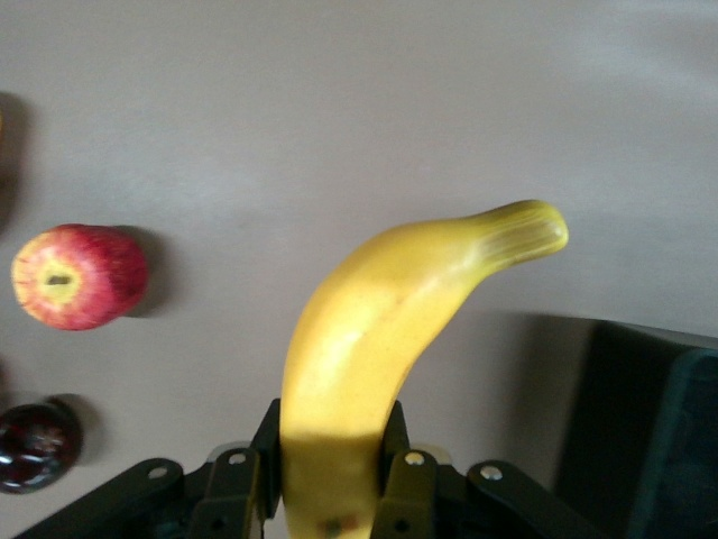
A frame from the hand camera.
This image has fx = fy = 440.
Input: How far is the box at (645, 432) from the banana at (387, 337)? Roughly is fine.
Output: They're about 238mm apart.
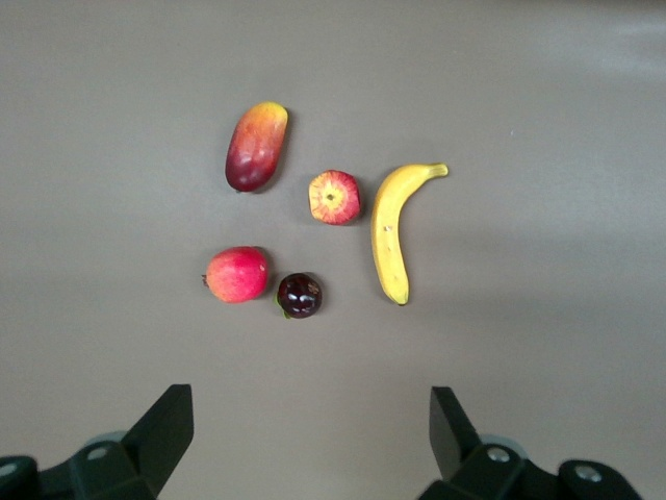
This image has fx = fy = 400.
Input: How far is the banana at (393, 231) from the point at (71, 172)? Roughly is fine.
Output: They're about 472mm apart.
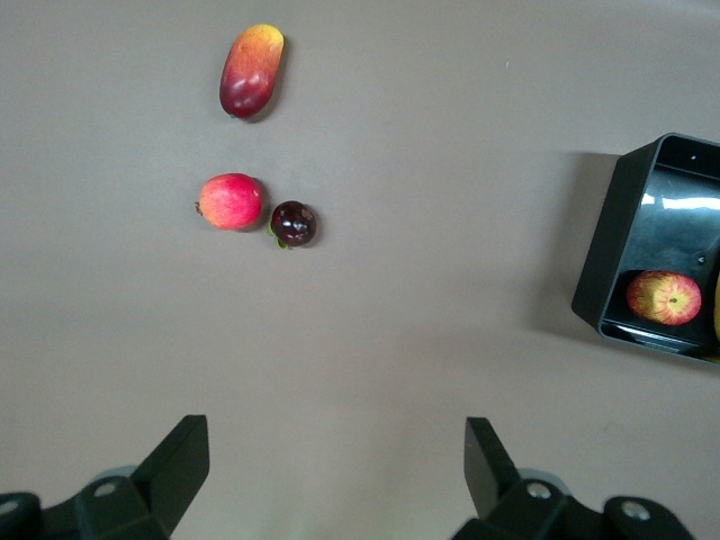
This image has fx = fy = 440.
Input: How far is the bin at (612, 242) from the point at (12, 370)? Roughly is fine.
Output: They're about 873mm apart.
